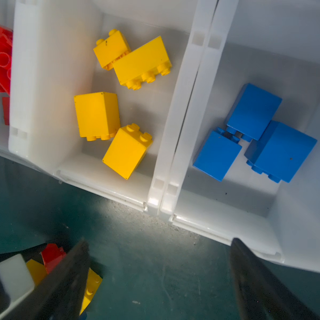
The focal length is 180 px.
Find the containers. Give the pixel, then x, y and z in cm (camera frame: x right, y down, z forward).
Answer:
(177, 116), at (1.1, -2.7, 11.4)

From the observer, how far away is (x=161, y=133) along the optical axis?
0.641 ft

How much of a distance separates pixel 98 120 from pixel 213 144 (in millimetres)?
113

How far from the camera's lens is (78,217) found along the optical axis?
9.71 inches

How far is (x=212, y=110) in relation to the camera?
0.595 ft

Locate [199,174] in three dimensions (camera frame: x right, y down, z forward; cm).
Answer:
(4.3, 1.4, 20.0)

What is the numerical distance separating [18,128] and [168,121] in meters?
0.119

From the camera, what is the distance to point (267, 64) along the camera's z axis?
0.163 meters

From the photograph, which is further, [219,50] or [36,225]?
[36,225]

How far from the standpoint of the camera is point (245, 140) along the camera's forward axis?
174 mm

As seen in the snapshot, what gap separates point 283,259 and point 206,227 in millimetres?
65

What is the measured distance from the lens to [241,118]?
164 millimetres

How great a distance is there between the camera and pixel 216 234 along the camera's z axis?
170 millimetres

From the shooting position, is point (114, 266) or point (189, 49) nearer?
point (189, 49)

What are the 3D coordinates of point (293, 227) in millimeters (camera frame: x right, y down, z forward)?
(112, 52, 157)

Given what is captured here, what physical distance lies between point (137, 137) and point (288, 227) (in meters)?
0.154

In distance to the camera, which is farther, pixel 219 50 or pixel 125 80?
pixel 125 80

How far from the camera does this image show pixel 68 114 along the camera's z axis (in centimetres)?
17.2
